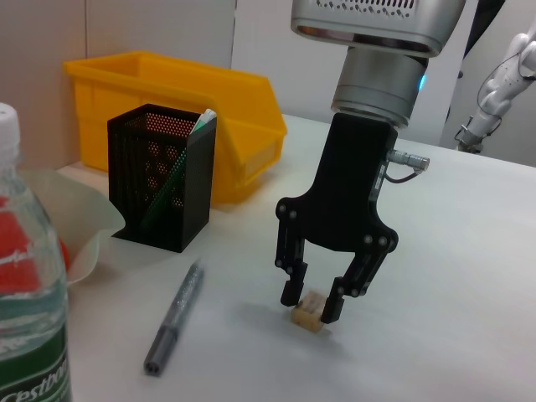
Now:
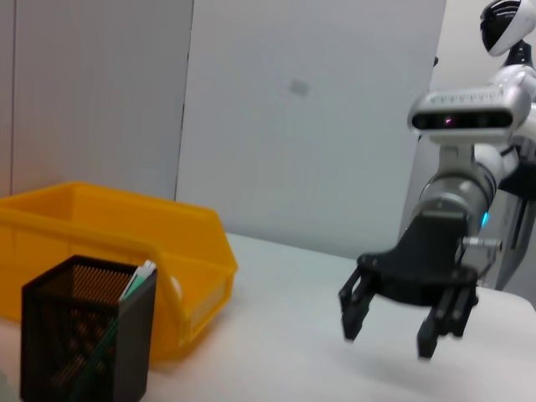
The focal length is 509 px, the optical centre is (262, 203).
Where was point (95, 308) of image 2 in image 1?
[168, 139]
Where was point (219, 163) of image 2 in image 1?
[272, 43]
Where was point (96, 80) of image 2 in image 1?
out of view
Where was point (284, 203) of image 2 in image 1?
[333, 84]
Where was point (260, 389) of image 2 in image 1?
hidden
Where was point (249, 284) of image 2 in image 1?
[297, 153]
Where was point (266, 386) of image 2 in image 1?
hidden
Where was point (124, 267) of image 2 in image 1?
[188, 115]
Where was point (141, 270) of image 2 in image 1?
[203, 116]
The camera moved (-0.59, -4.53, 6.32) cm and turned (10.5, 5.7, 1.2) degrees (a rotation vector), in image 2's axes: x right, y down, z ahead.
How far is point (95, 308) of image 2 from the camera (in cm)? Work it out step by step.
In image 1: (168, 139)
Lens distortion: small
Without the rotation = (168, 139) rotated by (-10.5, -5.7, -1.2) degrees = (115, 235)
Disparity in y = 235 - 308 = -73 px
Pixels from centre = 235 - 203 = 32 px
Depth = (focal length * move down - pixels from centre * move ahead) / disparity = (509 * (-4.53) - 32 * 6.32) / (-73) = (-2305.77 - 202.24) / (-73) = -2508.01 / (-73) = 34.4 cm
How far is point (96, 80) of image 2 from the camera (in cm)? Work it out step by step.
In image 1: out of view, so can't triangulate
Depth by eye ≈ 63.4 cm
